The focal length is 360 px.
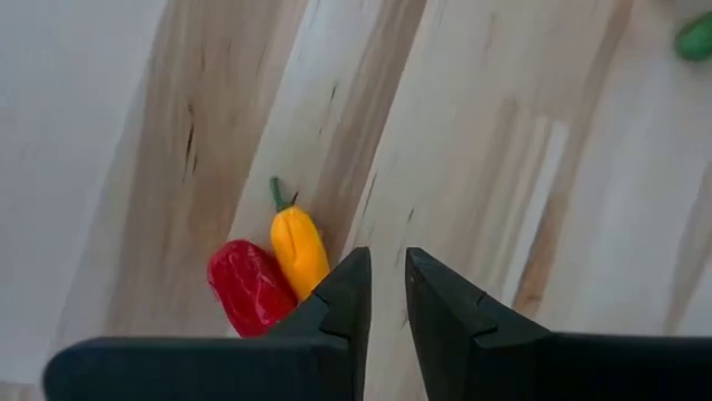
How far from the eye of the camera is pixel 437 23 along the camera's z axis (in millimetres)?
148

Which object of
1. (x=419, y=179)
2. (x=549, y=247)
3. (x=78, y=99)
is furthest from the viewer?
(x=549, y=247)

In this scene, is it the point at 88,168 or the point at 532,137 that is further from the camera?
the point at 532,137

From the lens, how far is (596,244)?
181 millimetres

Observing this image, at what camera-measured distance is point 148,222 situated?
5.01 inches

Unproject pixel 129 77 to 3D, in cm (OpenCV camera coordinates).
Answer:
(-7.8, -4.3, 12.1)

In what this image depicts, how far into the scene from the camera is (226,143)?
0.13 meters

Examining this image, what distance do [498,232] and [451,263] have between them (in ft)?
0.09

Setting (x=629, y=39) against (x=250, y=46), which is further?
(x=629, y=39)

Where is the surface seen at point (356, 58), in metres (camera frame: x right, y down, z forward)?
(-0.001, -0.057, 0.141)

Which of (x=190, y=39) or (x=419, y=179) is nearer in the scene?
(x=190, y=39)

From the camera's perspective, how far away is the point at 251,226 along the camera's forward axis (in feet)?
0.45

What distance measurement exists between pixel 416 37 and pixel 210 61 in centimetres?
8.0

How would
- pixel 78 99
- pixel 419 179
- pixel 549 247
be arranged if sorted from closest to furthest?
pixel 78 99 < pixel 419 179 < pixel 549 247

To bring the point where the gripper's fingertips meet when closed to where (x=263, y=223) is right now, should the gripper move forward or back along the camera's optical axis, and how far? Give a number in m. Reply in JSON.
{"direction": "forward", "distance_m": 0.028}

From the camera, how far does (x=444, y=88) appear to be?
5.96 inches

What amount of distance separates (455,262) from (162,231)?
11.9 cm

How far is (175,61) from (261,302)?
0.09 m

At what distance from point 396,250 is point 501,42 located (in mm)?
101

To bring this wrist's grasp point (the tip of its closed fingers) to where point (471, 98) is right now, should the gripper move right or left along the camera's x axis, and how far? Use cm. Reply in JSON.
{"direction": "right", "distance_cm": 3.9}

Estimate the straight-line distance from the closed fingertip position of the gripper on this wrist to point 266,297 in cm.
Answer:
4.6

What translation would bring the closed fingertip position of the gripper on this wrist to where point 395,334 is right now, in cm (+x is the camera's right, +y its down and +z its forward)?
(0.6, 3.8, 4.7)

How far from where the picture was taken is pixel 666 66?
18.2 cm

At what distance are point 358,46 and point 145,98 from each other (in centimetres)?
8.0

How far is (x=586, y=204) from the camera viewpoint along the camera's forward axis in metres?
0.18

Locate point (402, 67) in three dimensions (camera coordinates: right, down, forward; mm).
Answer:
(18, -55, 146)

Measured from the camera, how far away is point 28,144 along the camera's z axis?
0.12 metres
